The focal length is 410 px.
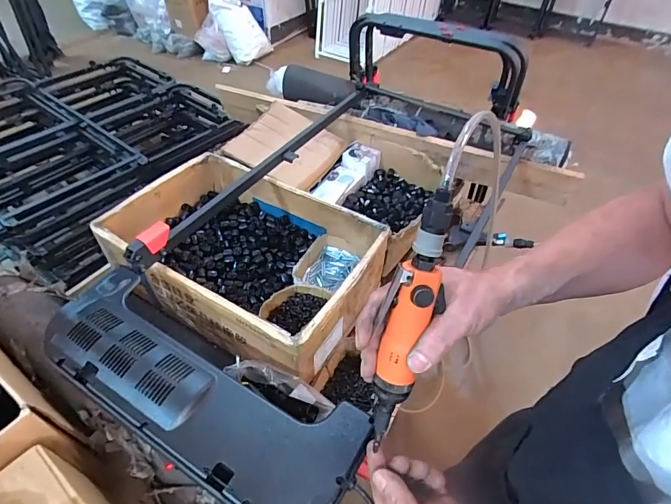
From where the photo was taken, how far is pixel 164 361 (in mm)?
553

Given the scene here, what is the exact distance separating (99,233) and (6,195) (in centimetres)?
132.3

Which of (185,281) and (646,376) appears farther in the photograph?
(185,281)

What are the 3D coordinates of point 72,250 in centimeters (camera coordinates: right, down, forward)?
(-95.5, -0.4, 147.5)

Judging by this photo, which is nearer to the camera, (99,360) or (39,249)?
(99,360)

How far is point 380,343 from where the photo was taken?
0.386m

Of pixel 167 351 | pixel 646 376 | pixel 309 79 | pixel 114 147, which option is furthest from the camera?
pixel 114 147

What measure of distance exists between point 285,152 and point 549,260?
2.262 ft

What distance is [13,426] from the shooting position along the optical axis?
0.455m

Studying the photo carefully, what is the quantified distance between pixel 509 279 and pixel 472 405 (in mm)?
1287

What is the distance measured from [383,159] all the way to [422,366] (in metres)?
0.891

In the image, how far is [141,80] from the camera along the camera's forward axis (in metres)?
2.447

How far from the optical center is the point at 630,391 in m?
0.317

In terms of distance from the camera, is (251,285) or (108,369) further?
(251,285)

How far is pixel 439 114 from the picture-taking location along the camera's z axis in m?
1.150

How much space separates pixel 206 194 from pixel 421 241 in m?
0.843

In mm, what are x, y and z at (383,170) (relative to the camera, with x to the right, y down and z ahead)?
(140, -237, 1182)

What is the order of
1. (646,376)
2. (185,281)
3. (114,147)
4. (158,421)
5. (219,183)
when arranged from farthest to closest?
(114,147), (219,183), (185,281), (158,421), (646,376)

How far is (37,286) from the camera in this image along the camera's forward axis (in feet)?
2.397

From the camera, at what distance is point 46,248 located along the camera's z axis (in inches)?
55.21

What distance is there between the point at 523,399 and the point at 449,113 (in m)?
1.101

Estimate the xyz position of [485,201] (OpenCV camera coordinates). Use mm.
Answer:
(455, -152, 1239)

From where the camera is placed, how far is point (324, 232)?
97.4 centimetres
